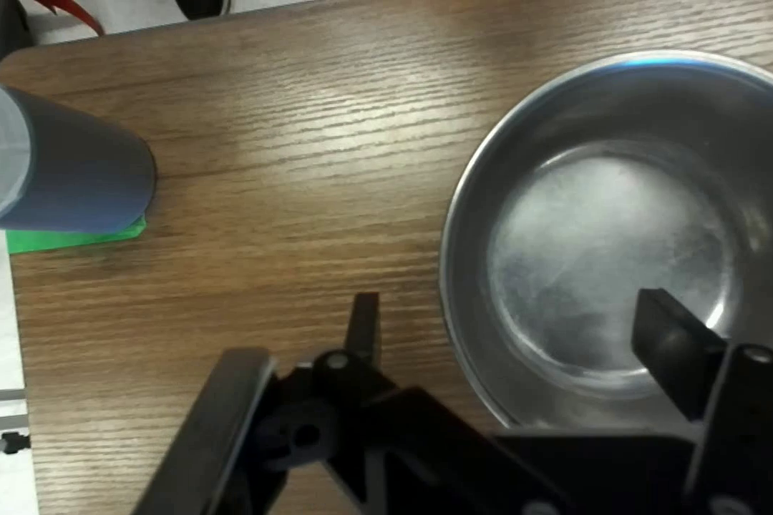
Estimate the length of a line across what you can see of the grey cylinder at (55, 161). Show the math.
True span: about 4.2 cm
Opposite edges: (53, 231), (58, 105)
Span in the image = sqrt((58 - 53)^2 + (231 - 105)^2) = 126 px
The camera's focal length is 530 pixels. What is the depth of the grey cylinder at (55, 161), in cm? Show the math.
Distance = focal length * true span / span in the image = 530 * 4.2 / 126 = 17.7 cm
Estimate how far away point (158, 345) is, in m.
0.21
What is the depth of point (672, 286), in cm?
19.0
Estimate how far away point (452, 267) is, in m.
0.16
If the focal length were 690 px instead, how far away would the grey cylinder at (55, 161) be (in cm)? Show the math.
Distance = focal length * true span / span in the image = 690 * 4.2 / 126 = 23.0 cm
